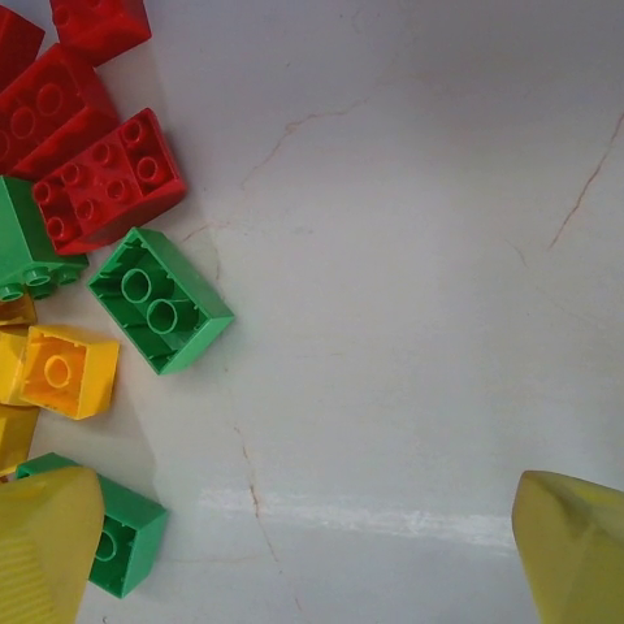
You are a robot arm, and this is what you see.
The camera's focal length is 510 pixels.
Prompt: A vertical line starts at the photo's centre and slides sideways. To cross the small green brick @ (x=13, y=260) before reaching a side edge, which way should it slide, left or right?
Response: left

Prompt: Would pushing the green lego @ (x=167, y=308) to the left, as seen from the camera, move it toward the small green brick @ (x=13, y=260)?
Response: yes

